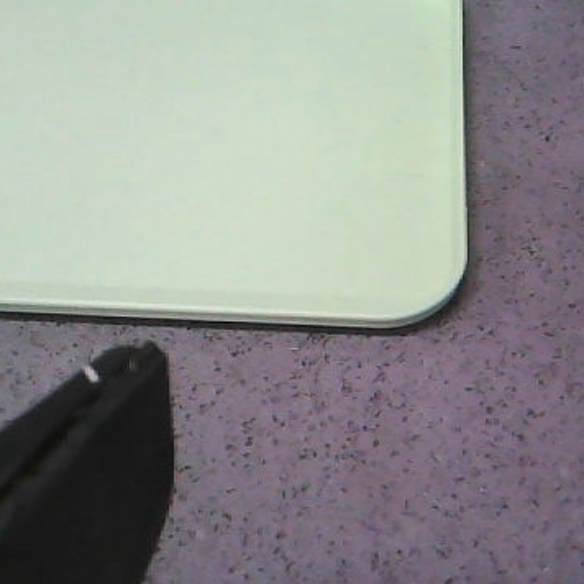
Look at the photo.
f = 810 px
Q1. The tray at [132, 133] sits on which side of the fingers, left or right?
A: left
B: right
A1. A

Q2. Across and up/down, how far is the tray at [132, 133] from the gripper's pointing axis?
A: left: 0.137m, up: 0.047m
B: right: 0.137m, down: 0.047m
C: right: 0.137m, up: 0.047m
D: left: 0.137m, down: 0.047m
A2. D

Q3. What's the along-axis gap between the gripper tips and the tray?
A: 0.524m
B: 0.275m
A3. B

